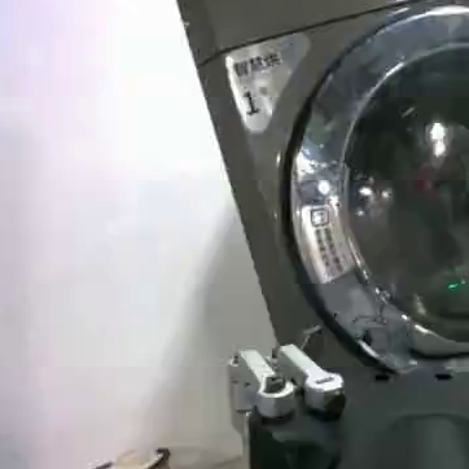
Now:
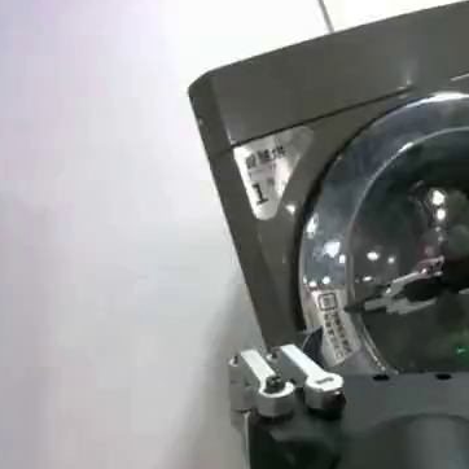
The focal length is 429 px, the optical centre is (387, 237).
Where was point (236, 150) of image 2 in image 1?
[226, 56]
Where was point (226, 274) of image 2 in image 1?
[215, 209]
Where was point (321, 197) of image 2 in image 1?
[316, 110]
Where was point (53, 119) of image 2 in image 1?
[30, 36]
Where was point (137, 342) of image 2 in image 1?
[125, 274]
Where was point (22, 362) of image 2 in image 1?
[7, 288]
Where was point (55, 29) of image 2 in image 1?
out of view
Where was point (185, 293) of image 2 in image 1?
[174, 227]
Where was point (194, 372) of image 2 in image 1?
[183, 306]
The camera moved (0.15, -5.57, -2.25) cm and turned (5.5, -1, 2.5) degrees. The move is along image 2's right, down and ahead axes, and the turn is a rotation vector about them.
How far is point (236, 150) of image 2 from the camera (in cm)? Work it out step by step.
Match in image 1: (226, 56)
Lens distortion: small
Without the rotation = (226, 56) rotated by (-5.5, 1, -2.5) degrees = (233, 110)
Shift in y = 110 - 150 = -40 px
Pixels from centre = 110 - 237 = -127 px
Depth = (focal length × move down - pixels from centre × move ahead) / shift = (429 × (-5.57) - (-127) × (-2.25)) / (-40) = (-2389.53 - 285.75) / (-40) = -2675.28 / (-40) = 66.9 cm
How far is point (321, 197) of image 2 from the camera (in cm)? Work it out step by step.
Match in image 1: (316, 110)
Lens distortion: small
Without the rotation = (316, 110) rotated by (-5.5, 1, -2.5) degrees = (321, 157)
Shift in y = 157 - 197 = -40 px
Pixels from centre = 157 - 237 = -80 px
Depth = (focal length × move down - pixels from centre × move ahead) / shift = (429 × (-5.57) - (-80) × (-2.25)) / (-40) = (-2389.53 - 180) / (-40) = -2569.53 / (-40) = 64.2 cm
